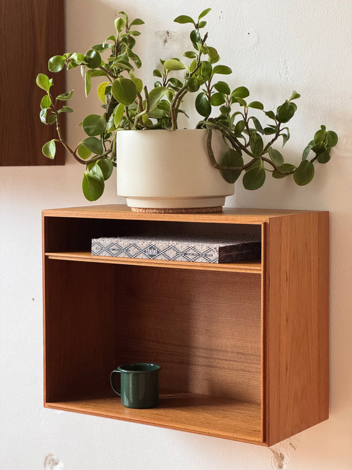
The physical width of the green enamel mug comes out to 10 centimetres.
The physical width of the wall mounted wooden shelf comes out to 43 centimetres.
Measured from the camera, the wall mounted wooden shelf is 210 centimetres away.
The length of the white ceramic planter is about 22 centimetres.
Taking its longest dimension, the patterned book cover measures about 31 centimetres.
